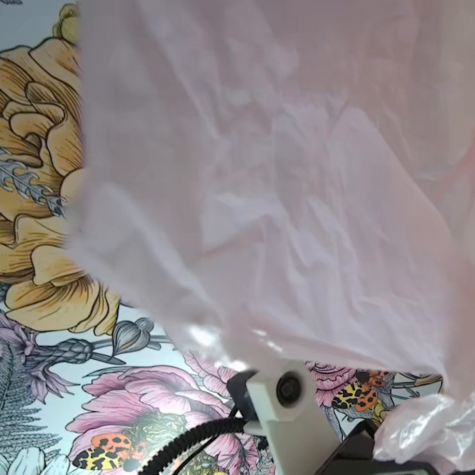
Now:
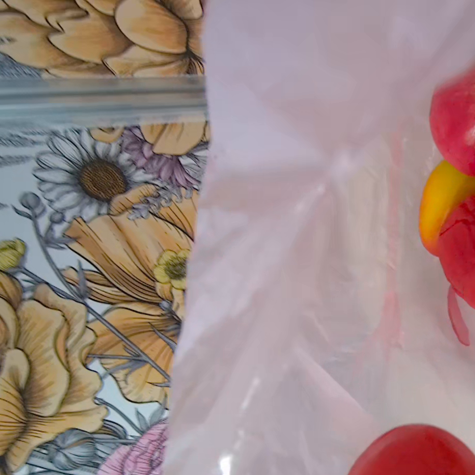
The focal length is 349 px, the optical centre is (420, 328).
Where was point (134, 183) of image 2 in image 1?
out of view
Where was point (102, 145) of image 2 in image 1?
out of view
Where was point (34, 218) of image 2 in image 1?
out of view
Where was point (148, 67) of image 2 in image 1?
out of view
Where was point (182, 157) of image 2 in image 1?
out of view
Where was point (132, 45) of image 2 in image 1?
out of view
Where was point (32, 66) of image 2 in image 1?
out of view
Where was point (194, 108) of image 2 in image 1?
out of view
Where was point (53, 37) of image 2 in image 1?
out of view
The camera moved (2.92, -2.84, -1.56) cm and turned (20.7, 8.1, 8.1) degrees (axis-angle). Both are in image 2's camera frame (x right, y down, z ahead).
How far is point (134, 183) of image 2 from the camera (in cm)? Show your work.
Same point in image 1: out of view, so can't triangulate
Estimated depth: about 51.4 cm
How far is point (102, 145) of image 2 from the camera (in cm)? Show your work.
Same point in image 1: out of view, so can't triangulate
Estimated depth: about 49.9 cm
